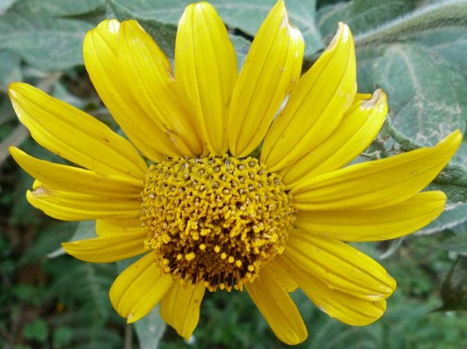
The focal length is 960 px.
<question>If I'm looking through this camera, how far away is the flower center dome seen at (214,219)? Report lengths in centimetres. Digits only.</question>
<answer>19.1</answer>
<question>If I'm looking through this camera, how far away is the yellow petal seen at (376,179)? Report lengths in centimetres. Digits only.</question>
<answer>17.9</answer>
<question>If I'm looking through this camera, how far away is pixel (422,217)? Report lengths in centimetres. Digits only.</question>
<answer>18.0</answer>
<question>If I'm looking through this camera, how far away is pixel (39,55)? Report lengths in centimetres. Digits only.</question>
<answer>28.0</answer>
